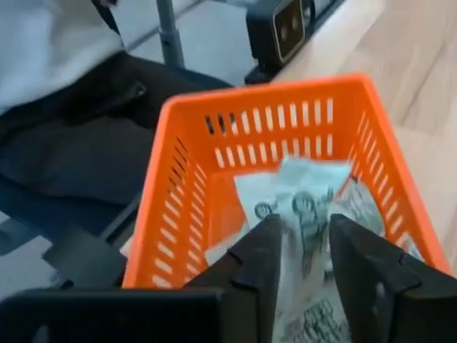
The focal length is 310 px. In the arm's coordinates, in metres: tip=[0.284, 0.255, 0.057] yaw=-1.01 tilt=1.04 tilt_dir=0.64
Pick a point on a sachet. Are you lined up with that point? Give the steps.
Sachet: pixel (300, 211)
Where the gripper would land if lowered straight down: (308, 253)
Gap right in the image ≈ -0.002 m
Gap up in the image ≈ 0.018 m
Image right, in the arm's axes = (cos(yaw), sin(yaw)) = (cos(-1.01), sin(-1.01)) = (0.532, -0.847)
Image up, in the arm's axes = (-sin(yaw), cos(yaw)) = (0.847, 0.532)
Move = gap right × image right + gap up × image up = -0.002 × (0.532, -0.847) + 0.018 × (0.847, 0.532) = (0.014, 0.011) m
New position = tip + move = (0.284, 0.255) + (0.014, 0.011) = (0.298, 0.266) m
Length of the move = √(0.014² + 0.011²) = 0.018 m
Lined up (within 0.02 m)? 0.018 < 0.02, so yes
